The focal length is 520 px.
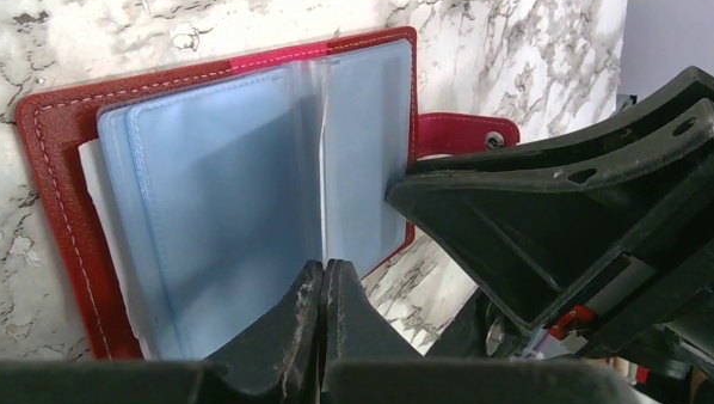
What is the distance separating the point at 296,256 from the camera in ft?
0.611

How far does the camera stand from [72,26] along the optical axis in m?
0.118

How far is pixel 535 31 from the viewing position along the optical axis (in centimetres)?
34.7

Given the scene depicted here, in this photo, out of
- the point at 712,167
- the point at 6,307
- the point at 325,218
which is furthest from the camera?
the point at 325,218

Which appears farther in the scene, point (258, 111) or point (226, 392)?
point (258, 111)

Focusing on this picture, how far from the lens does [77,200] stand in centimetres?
12.3

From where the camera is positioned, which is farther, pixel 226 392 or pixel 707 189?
pixel 707 189

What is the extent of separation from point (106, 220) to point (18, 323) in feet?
0.102

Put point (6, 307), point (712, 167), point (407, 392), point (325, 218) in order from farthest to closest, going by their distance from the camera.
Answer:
1. point (325, 218)
2. point (712, 167)
3. point (6, 307)
4. point (407, 392)

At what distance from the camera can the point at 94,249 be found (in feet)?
0.423

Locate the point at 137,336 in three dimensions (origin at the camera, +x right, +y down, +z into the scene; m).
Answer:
(-0.061, 0.037, 0.142)

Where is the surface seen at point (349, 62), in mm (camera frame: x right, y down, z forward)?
(-3, -50, 186)

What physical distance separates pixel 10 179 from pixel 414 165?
15.8 cm

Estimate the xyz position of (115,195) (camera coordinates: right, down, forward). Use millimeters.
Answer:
(-59, -2, 125)

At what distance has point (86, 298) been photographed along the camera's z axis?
0.130m

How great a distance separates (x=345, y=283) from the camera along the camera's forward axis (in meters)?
0.118

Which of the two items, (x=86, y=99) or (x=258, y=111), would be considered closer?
(x=86, y=99)

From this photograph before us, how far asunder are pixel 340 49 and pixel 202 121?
0.067 metres

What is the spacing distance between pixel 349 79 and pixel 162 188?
8.2cm

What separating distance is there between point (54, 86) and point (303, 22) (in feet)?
0.278

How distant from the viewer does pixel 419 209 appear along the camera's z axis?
216 millimetres

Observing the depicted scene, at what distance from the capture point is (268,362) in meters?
0.076
